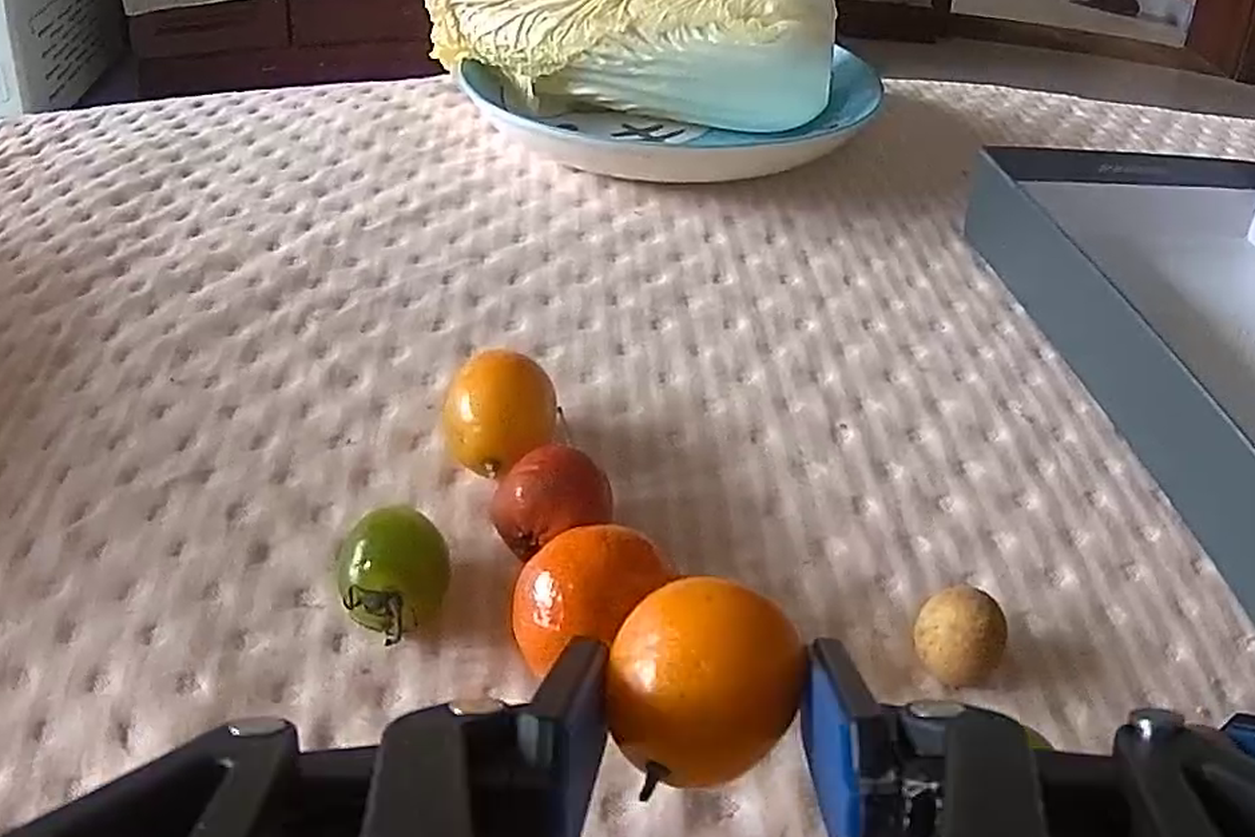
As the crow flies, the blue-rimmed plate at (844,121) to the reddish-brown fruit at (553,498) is twenty-eight centimetres.
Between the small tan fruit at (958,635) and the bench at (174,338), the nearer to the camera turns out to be the small tan fruit.
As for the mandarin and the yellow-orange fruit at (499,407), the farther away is the yellow-orange fruit.
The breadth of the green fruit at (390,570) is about three centimetres.
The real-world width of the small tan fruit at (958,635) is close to two centimetres.
